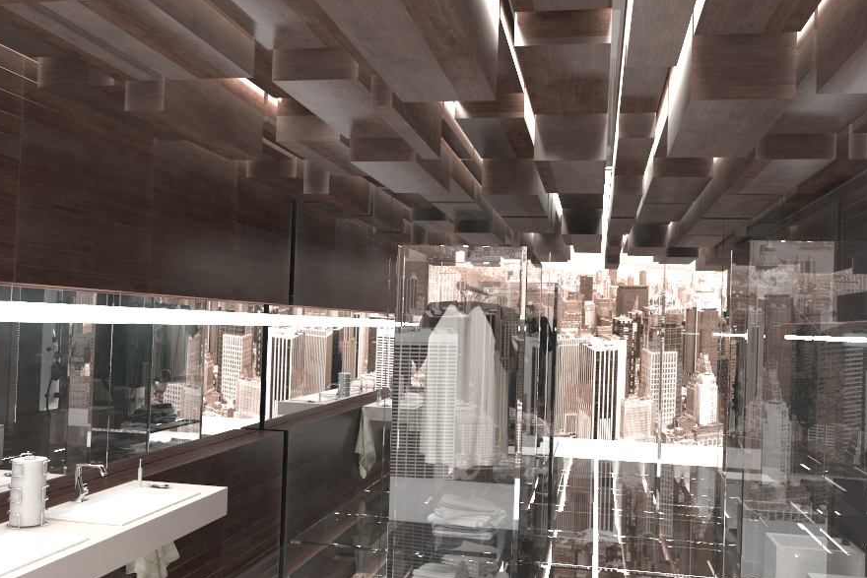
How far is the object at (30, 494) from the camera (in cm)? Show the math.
Opposite edges: (29, 453), (25, 527)
Real span ≈ 28.2 cm
Span in pixels = √((29 - 25)² + (527 - 453)²) = 74 px
Focal length ≈ 870 px
Distance from the camera = focal length · real span / span in pixels = 870 · 28.2 / 74 = 331.5 cm
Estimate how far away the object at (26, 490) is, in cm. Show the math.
Opposite edges: (29, 452), (25, 527)
Real span ≈ 28.4 cm
Span in pixels = √((29 - 25)² + (527 - 452)²) = 75 px
Distance from the camera = focal length · real span / span in pixels = 870 · 28.4 / 75 = 329.4 cm
